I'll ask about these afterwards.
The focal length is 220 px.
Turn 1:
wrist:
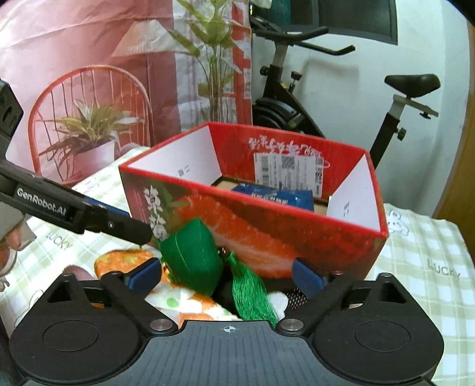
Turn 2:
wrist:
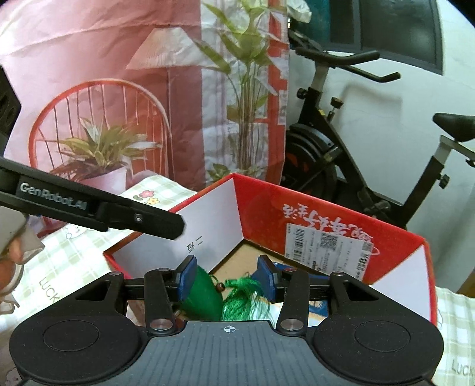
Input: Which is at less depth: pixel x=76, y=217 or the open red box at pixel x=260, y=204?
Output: That's pixel x=76, y=217.
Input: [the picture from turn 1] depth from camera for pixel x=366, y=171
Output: I'd say 26.4 cm.
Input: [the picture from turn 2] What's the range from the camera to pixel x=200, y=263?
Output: Looks like 29.6 cm.
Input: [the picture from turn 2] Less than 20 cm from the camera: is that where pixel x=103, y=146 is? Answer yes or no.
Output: No.
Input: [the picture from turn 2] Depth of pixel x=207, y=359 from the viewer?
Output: That's 4.4 cm.
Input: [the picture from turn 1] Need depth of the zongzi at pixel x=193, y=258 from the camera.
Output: That's 19.7 cm.
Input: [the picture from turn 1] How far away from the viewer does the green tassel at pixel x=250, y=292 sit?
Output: Around 20.5 cm.
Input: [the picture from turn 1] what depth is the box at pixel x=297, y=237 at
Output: The box at pixel x=297, y=237 sits about 18.3 cm away.
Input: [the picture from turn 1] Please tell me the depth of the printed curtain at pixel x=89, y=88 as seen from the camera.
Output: The depth is 47.4 cm.
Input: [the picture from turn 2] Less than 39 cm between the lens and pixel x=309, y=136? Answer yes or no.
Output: No.
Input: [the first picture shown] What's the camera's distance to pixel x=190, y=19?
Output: About 56.9 cm from the camera.
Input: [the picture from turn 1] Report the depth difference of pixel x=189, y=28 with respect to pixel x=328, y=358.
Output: By about 54.9 cm.
